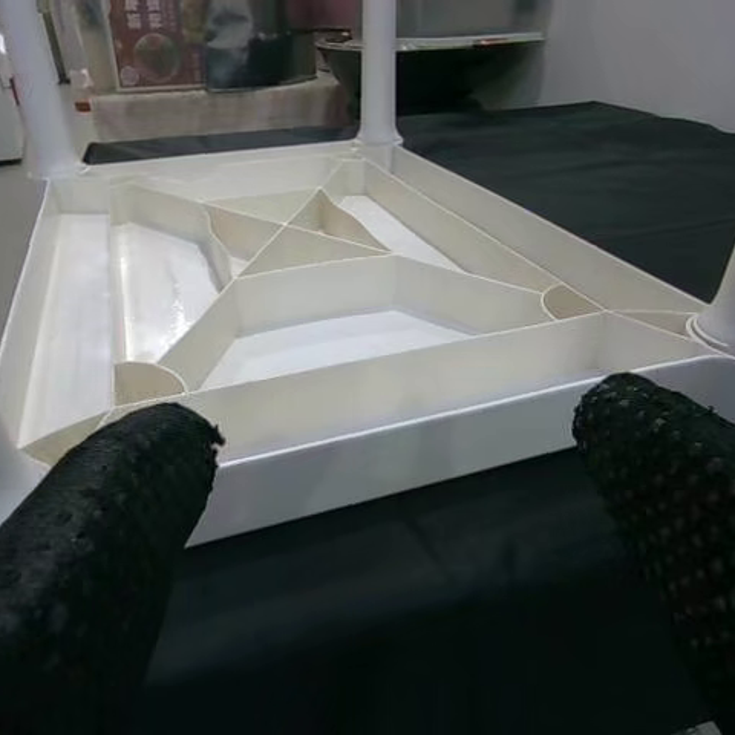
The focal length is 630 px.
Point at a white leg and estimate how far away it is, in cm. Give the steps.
Location: (51, 152)
Opposite edges: (17, 92), (57, 81)
Size in the image = √((57 - 17)² + (92 - 81)²) = 41 px
Physical size ≈ 3.5 cm
Depth = focal length · physical size / size in the image = 630 · 3.5 / 41 = 53.8 cm
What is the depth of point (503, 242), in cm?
47.5
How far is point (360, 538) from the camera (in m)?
0.23
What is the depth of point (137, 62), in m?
1.30
